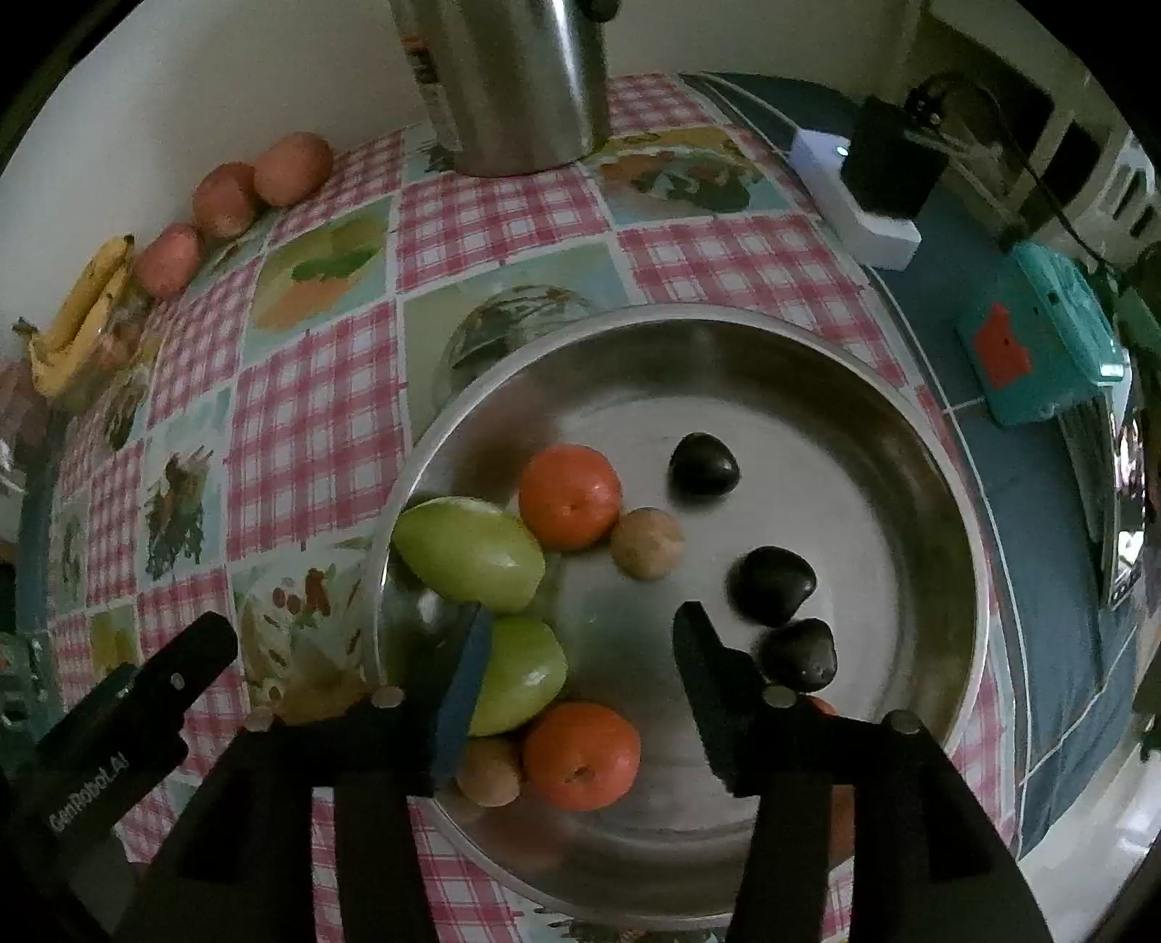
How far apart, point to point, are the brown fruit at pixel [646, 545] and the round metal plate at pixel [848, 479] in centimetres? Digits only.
9.2

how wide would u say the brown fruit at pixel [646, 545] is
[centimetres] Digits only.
2.5

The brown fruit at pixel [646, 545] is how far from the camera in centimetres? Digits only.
14.5

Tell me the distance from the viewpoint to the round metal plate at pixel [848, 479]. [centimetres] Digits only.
15.8

